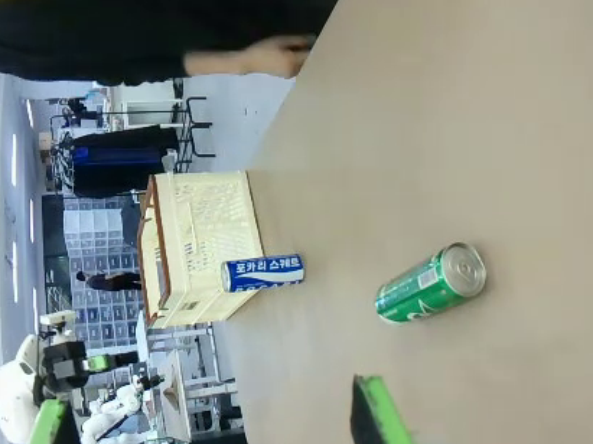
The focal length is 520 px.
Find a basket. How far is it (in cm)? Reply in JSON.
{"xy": [201, 231], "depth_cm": 103.4}
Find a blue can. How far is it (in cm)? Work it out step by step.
Location: (261, 274)
Edge pixels: (224, 278), (303, 267)
Size in the image = √((303 - 224)² + (278 - 267)²) = 80 px
Actual size ≈ 13.3 cm
Distance = focal length × actual size / size in the image = 520 × 13.3 / 80 = 86.5 cm
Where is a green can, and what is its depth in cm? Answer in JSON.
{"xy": [430, 286], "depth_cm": 46.0}
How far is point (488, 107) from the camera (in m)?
0.429
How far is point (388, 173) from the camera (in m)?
0.600
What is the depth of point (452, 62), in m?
0.467
